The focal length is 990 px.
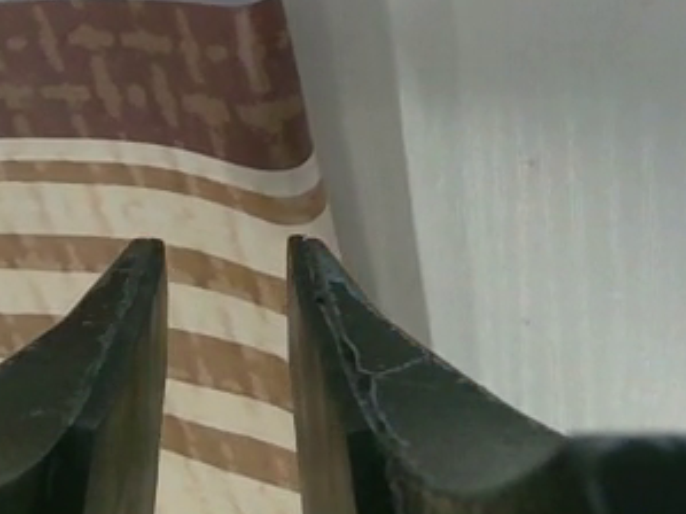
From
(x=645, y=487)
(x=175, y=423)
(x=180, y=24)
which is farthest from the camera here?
(x=175, y=423)

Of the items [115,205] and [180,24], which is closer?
[180,24]

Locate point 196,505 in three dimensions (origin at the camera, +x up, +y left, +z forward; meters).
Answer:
(-0.057, 0.035, 0.234)

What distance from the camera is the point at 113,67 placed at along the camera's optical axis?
168 millimetres

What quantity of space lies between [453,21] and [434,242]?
0.042 m

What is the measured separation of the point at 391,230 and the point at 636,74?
5.2 cm

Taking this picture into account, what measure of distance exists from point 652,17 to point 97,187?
104 mm

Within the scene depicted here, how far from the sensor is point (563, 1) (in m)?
0.155

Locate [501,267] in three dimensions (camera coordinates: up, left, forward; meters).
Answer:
(-0.001, -0.028, 0.184)

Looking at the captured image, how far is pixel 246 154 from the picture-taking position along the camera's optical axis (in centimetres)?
16.4

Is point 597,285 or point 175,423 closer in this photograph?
point 597,285

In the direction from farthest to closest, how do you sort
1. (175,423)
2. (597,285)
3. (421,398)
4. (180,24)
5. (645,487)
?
1. (175,423)
2. (597,285)
3. (180,24)
4. (421,398)
5. (645,487)

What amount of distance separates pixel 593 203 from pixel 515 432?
98 millimetres

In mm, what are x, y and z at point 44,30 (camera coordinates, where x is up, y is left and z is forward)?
(41, 54, 171)

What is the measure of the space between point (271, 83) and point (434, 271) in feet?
0.173

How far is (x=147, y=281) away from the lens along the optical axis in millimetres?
122

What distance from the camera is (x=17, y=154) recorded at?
0.630ft

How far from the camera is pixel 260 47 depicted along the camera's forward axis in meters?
0.151

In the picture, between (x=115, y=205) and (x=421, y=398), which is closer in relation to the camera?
(x=421, y=398)

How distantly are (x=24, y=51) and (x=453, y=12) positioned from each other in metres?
0.078

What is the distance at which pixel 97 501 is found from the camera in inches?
2.99

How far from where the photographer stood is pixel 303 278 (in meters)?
0.124

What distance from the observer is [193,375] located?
0.677ft
